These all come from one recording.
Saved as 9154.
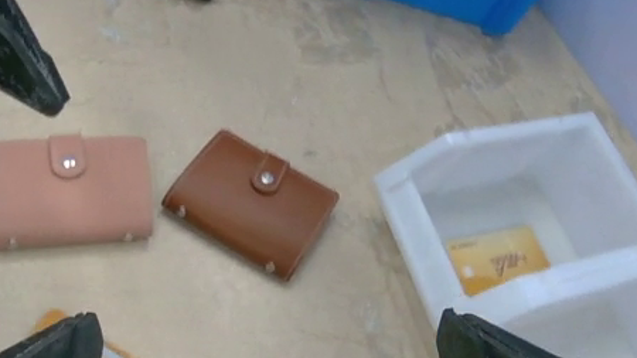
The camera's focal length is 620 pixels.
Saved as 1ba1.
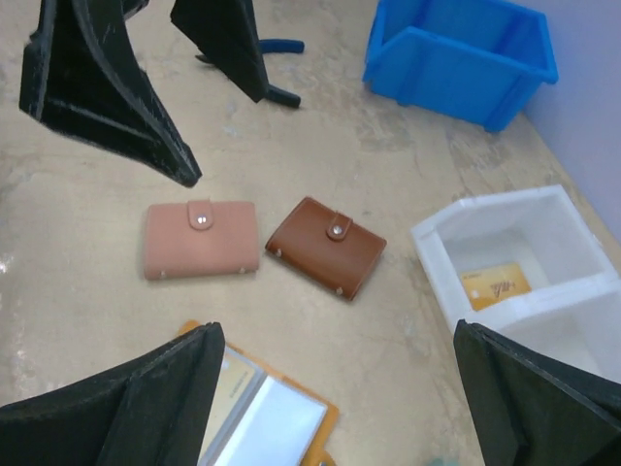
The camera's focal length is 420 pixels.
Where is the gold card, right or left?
right

